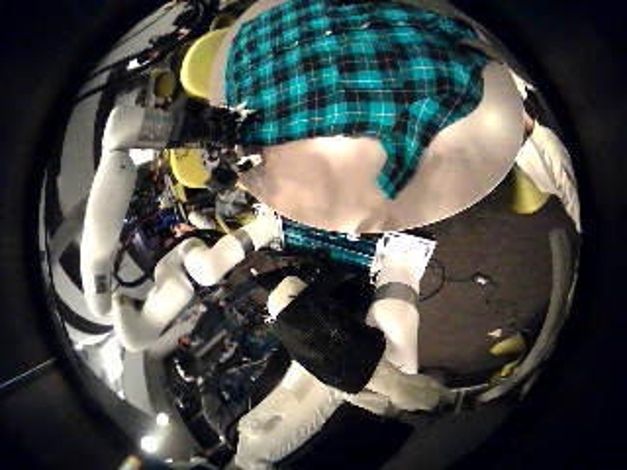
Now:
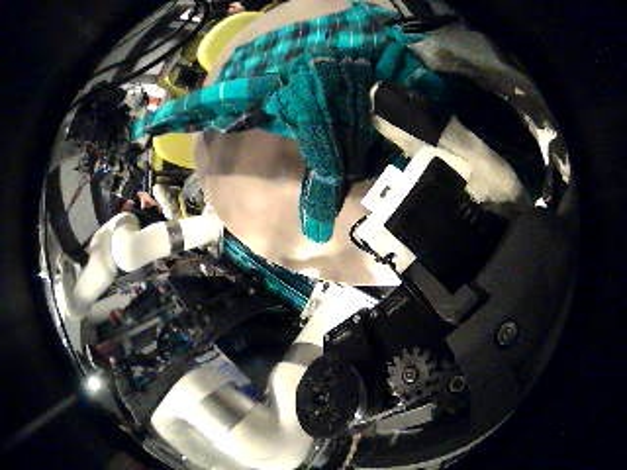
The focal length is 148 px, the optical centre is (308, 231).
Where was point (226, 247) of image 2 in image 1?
[287, 238]
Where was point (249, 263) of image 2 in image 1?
[313, 243]
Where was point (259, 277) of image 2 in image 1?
[326, 252]
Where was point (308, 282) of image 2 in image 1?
[371, 242]
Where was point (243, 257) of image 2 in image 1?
[306, 240]
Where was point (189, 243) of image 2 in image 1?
[258, 244]
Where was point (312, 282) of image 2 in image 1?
[374, 241]
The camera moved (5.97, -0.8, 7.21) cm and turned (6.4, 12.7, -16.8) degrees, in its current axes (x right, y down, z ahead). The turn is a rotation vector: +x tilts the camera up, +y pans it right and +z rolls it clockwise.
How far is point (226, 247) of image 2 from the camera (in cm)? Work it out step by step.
Same point in image 1: (287, 238)
Lens distortion: too large to triangulate
Estimated depth ≈ 44.2 cm
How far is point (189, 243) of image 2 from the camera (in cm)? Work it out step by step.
Same point in image 1: (258, 244)
Lens distortion: too large to triangulate
Estimated depth ≈ 34.7 cm
